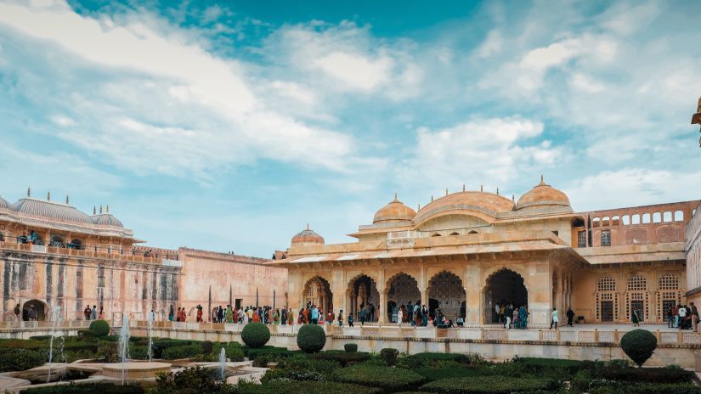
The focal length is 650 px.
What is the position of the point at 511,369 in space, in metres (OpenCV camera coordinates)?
(4.20, 4.52, 17.03)

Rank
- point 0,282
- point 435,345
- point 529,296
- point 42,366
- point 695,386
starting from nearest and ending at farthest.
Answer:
point 695,386 → point 42,366 → point 435,345 → point 529,296 → point 0,282

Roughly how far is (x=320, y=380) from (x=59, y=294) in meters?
24.0

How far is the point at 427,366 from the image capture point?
18.1 meters

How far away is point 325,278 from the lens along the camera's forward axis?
32156 millimetres

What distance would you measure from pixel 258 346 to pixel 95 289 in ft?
57.7

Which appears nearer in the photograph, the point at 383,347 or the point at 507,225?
the point at 383,347

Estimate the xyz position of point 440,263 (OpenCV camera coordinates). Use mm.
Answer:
(3924, 2906, 28375)

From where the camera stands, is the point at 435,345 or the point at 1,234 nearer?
the point at 435,345

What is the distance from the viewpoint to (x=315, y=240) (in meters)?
47.2

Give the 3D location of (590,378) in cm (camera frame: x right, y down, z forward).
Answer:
(579, 438, 1573)

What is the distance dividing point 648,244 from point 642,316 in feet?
11.2

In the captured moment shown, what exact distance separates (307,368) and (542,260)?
39.6 ft

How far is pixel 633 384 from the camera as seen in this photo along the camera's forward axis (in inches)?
573

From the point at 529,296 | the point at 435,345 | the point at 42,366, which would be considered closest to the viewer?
the point at 42,366

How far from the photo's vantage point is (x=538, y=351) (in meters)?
20.2

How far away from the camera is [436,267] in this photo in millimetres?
28562

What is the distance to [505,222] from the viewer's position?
33344 millimetres

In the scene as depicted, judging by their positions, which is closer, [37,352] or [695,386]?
[695,386]

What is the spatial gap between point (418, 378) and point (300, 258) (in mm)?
17679

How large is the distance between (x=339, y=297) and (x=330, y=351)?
9.65 metres

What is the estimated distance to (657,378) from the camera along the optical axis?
14898 millimetres

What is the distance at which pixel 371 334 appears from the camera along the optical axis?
23172 mm
